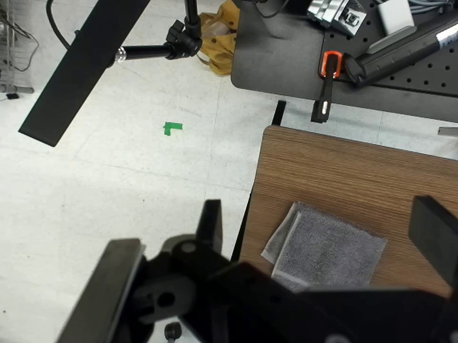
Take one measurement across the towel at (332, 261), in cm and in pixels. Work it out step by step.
Physical size ~ 19.0 cm
Endpoints: (272, 235), (371, 278)
Size in pixels = sqrt((371 - 272)**2 + (278 - 235)**2) = 108 px
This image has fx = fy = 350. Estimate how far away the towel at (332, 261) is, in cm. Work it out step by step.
Depth = focal length * physical size / size in pixels = 350 * 19.0 / 108 = 61.6 cm
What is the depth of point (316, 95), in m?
0.598
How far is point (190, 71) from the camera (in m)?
1.426
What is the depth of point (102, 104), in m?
1.503
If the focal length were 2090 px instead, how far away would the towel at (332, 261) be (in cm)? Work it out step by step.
Depth = focal length * physical size / size in pixels = 2090 * 19.0 / 108 = 367.7 cm
